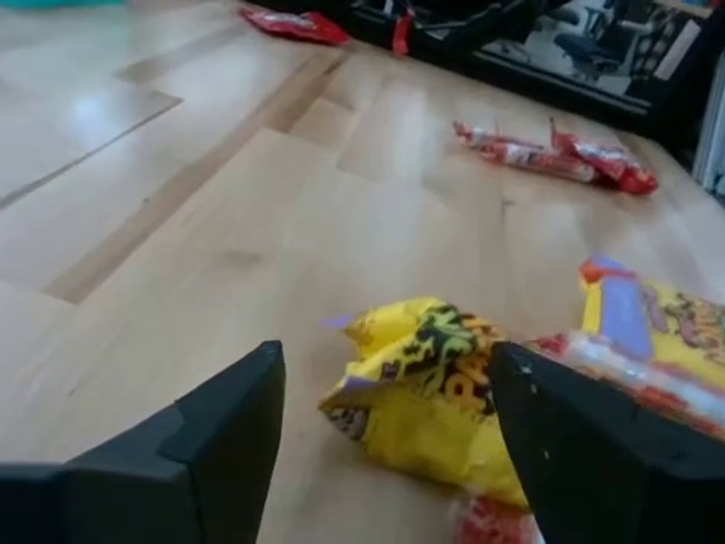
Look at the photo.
How much farther off is pixel (64, 147) than pixel (239, 375)?
a. 10 centimetres
b. 18 centimetres

a. 10 centimetres

What is the distance between the camera and pixel (44, 375)?
a. 11 centimetres
b. 21 centimetres

a. 11 centimetres

How far away does pixel (340, 61) sit from the point where this was shot?
a. 40 centimetres
b. 87 centimetres
c. 190 centimetres
d. 418 centimetres

a. 40 centimetres

Determine the distance from pixel (340, 61) to pixel (544, 312).
a. 104 centimetres
b. 55 centimetres
c. 29 centimetres
d. 15 centimetres

c. 29 centimetres

Quick check: how far is pixel (405, 295) from pixel (64, 147)?
a. 80 centimetres
b. 45 centimetres
c. 14 centimetres
d. 25 centimetres

c. 14 centimetres

Estimate depth: pixel (544, 312).
a. 9 centimetres
b. 19 centimetres
c. 4 centimetres

b. 19 centimetres

depth from camera for pixel (405, 295)
a. 30 centimetres
b. 17 centimetres
c. 50 centimetres

b. 17 centimetres

Tell me the distance from the camera to pixel (330, 451).
a. 6 centimetres
b. 12 centimetres
c. 37 centimetres
d. 21 centimetres

b. 12 centimetres

